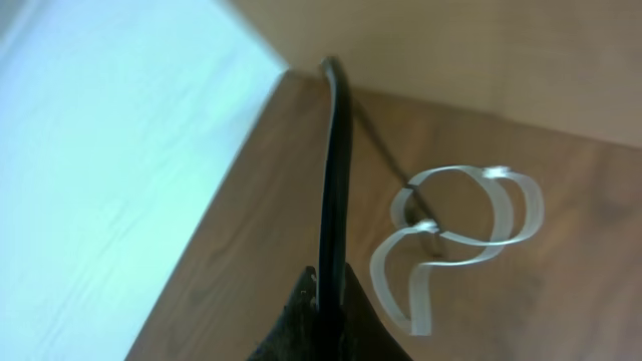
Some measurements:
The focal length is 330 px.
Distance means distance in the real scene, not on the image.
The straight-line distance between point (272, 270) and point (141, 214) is 0.24 m.
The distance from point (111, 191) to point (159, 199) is 0.08 m.
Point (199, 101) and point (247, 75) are 0.11 m apart.
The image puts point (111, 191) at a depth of 0.49 m.
